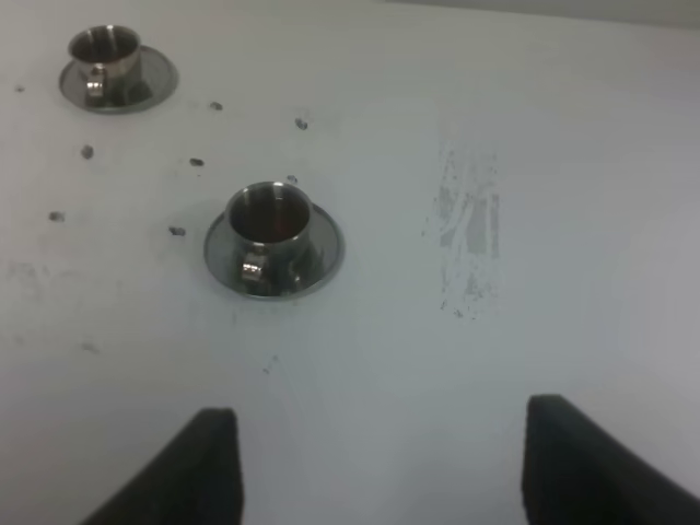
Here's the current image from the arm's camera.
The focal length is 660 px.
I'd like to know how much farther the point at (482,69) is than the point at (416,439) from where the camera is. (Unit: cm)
24.2

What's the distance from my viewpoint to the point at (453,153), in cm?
54.6

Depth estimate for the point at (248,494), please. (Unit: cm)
35.8

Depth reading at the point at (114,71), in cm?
54.9

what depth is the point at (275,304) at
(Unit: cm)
44.0

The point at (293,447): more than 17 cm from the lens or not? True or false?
True

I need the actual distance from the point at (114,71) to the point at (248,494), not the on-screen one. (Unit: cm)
36.9

